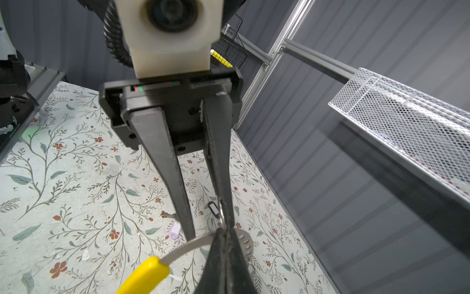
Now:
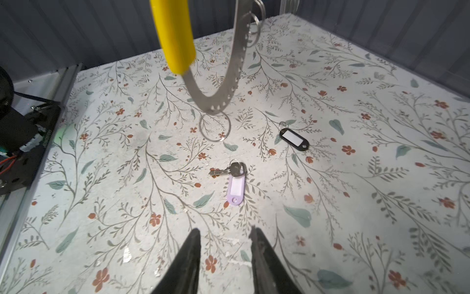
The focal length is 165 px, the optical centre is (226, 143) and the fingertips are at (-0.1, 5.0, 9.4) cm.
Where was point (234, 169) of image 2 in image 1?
[177, 216]
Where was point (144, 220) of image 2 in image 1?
[105, 233]
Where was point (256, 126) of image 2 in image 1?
[196, 193]
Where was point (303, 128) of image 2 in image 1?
[221, 205]
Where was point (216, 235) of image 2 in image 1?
[156, 255]
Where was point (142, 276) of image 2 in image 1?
[96, 272]
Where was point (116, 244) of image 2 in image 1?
[77, 245]
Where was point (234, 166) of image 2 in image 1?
[178, 214]
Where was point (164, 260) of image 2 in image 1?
[116, 264]
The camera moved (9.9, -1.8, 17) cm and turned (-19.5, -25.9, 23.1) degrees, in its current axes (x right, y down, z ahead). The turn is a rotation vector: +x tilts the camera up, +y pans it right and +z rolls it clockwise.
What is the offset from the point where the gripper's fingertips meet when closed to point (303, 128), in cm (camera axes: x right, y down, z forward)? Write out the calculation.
In image 1: (221, 205)
Lens distortion: small
With the camera's turn undone = (221, 205) rotated by (19.5, 25.9, -23.1) degrees = (312, 131)
Shift in x = 312 - 303 = 9 px, too small to triangulate
Depth: about 27.7 cm
Right of the camera = (x - centre x) * depth / focal length = (303 - 226) * 27.7 / 165 = 12.9 cm
Down from the camera = (y - centre y) * depth / focal length = (128 - 143) * 27.7 / 165 = -2.5 cm
Offset = (right, down, depth) - fingertips = (12.9, -2.5, 27.7) - (-0.1, 5.0, 9.4) = (13.0, -7.5, 18.3) cm
Between the fingers? no
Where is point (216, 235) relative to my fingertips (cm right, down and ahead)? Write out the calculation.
In image 1: (156, 255)
Lens distortion: small, but non-square pixels can throw off triangulation
Depth: about 19.6 cm
Right of the camera: about -1.2 cm
Down from the camera: about 10.3 cm
Offset = (right, down, depth) - fingertips = (-1.2, 10.3, 19.6) - (-0.1, 5.0, 9.4) = (-1.1, 5.3, 10.2) cm
Between the fingers? no
